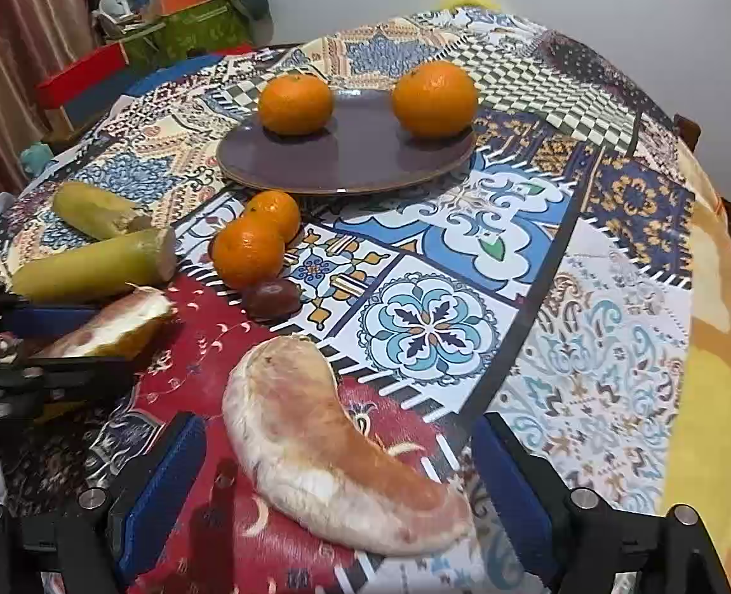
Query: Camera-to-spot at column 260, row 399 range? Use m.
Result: 0.128 m
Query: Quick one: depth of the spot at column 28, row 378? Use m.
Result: 0.101 m
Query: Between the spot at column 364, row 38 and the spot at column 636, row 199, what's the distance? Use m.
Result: 0.422 m
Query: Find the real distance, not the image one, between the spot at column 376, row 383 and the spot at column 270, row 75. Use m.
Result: 0.377 m
